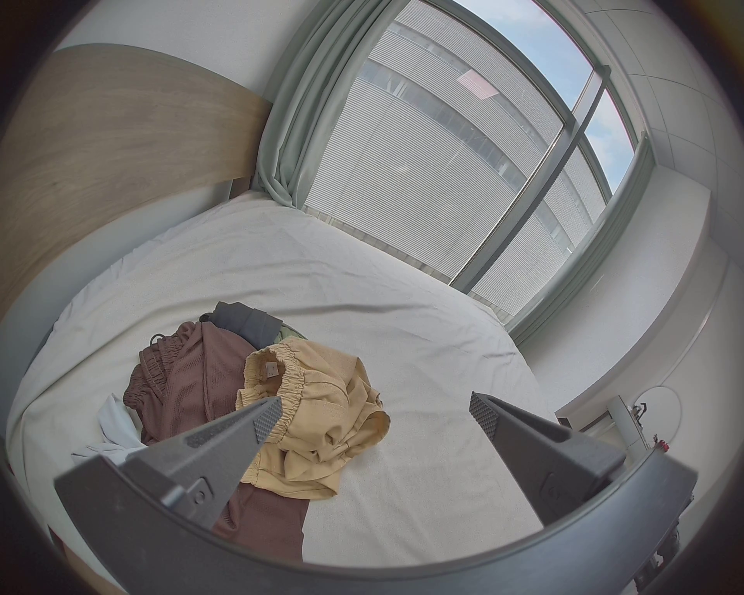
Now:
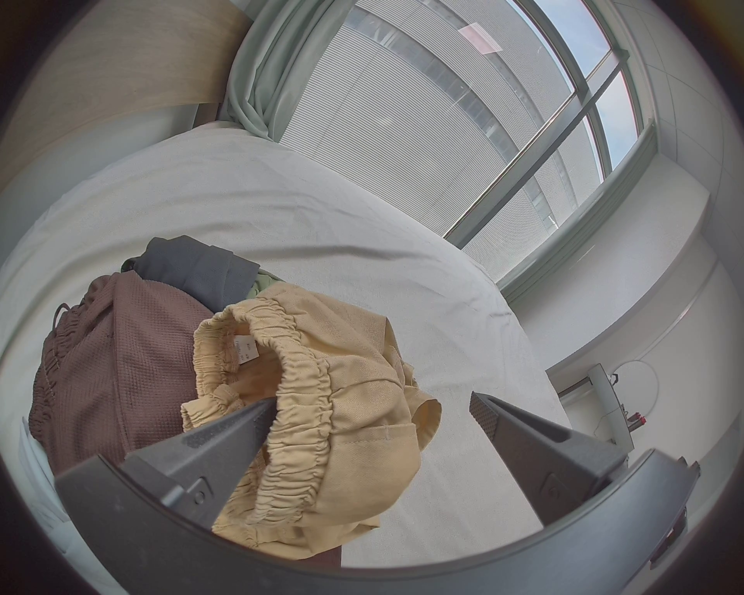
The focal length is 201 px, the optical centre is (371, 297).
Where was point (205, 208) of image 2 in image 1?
[247, 277]
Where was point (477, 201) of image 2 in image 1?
[479, 248]
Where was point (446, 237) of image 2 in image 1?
[457, 278]
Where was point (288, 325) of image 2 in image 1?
[291, 356]
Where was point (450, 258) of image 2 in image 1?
[450, 305]
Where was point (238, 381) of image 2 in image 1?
[266, 384]
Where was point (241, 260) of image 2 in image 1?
[271, 318]
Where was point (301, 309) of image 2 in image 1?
[298, 349]
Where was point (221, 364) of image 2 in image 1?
[258, 376]
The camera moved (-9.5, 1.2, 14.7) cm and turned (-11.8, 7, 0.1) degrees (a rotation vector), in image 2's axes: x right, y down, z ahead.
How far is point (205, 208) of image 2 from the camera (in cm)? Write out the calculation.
Match in image 1: (247, 277)
Lens distortion: too large to triangulate
Depth by eye: about 27.6 cm
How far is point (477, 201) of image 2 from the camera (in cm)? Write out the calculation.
Match in image 1: (479, 248)
Lens distortion: too large to triangulate
Depth by eye: about 124.9 cm
